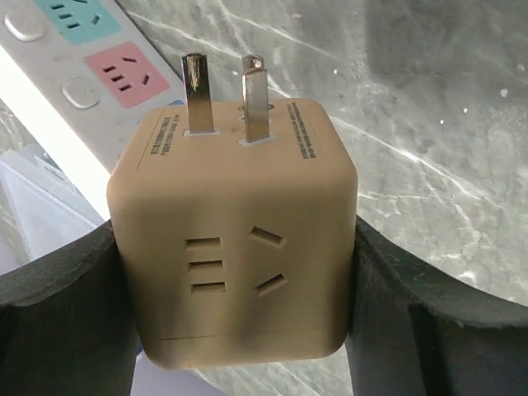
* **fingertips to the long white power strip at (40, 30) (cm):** 14.3
